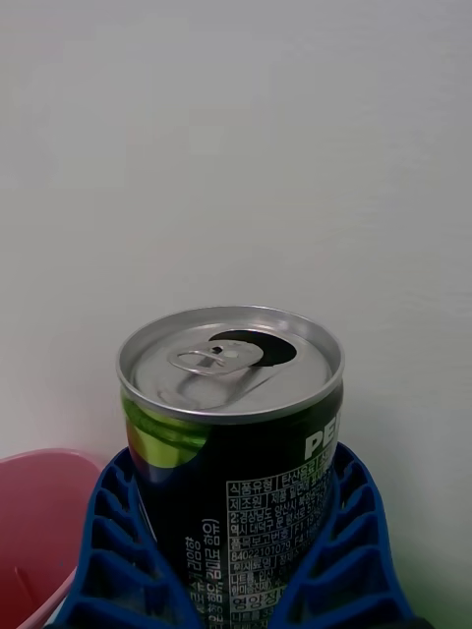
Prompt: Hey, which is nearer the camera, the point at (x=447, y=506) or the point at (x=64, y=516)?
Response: the point at (x=447, y=506)

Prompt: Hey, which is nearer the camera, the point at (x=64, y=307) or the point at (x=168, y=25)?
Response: the point at (x=168, y=25)

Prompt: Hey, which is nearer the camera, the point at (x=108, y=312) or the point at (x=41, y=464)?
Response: the point at (x=108, y=312)

